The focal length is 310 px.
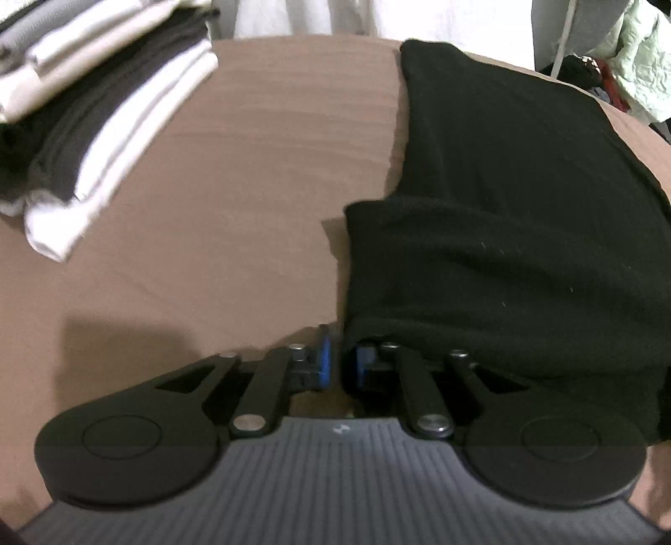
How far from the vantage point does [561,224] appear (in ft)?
0.664

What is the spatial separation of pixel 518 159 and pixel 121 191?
0.360m

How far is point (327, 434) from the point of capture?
0.060 m

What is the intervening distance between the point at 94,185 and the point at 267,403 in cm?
27.6

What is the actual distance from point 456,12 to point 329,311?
2.618 feet

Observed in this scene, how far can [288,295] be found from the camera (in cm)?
17.2

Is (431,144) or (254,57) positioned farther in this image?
(254,57)

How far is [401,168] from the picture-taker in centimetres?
23.2

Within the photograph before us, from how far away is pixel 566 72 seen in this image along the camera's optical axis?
668mm

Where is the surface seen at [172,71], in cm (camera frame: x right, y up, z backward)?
(-20.6, 23.9, -28.9)

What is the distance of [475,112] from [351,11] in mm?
586

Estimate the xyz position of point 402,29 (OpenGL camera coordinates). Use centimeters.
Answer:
(15.0, 56.0, -57.4)

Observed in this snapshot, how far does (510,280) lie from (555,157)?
182 mm

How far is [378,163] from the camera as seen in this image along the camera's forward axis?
0.236 metres

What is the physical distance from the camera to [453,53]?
36.2cm

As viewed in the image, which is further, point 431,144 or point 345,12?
point 345,12

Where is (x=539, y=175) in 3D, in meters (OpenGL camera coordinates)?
(0.181, 0.081, -0.232)

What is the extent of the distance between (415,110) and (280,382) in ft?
0.910

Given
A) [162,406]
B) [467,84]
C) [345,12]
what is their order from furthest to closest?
[345,12], [467,84], [162,406]

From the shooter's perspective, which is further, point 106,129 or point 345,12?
point 345,12

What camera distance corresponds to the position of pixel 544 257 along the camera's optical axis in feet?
0.567

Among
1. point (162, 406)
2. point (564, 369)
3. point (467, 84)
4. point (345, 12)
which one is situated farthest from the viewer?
point (345, 12)

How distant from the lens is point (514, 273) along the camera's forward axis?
172mm
